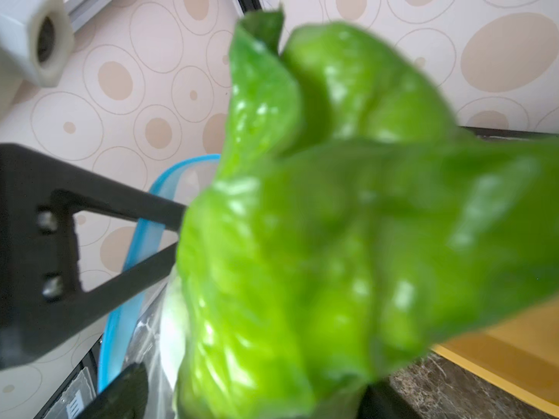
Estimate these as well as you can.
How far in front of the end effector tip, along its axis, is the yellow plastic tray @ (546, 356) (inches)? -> Approx. 4.8 inches.
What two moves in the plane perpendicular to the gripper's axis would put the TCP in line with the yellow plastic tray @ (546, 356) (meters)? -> Right by 0.309 meters; down by 0.141 meters.
